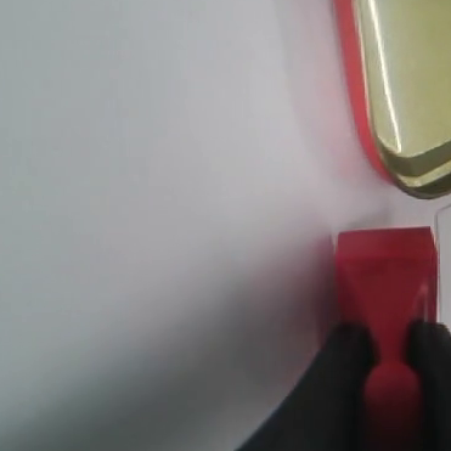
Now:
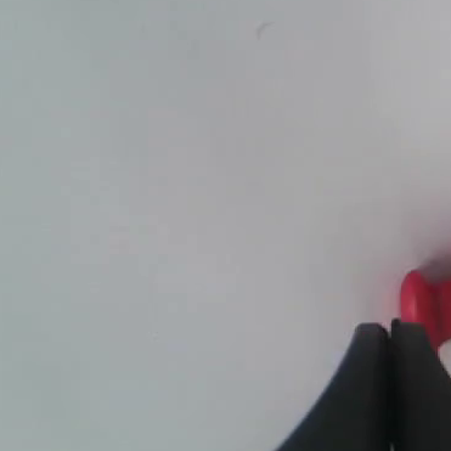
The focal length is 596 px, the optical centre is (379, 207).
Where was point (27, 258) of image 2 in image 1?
out of view
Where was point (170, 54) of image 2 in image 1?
out of view
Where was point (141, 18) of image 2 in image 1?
out of view
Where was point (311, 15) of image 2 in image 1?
out of view
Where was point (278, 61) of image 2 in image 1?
out of view
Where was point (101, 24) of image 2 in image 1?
out of view
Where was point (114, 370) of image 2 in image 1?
out of view
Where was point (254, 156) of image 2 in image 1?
out of view
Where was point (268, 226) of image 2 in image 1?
out of view
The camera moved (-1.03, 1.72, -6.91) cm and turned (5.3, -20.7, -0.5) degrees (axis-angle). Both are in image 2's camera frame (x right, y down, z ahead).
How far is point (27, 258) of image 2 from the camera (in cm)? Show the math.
Same point in image 1: out of view, so can't triangulate
Estimated depth ≈ 13.4 cm
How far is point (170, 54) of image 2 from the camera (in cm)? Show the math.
Same point in image 1: out of view, so can't triangulate
Estimated depth ≈ 14.6 cm
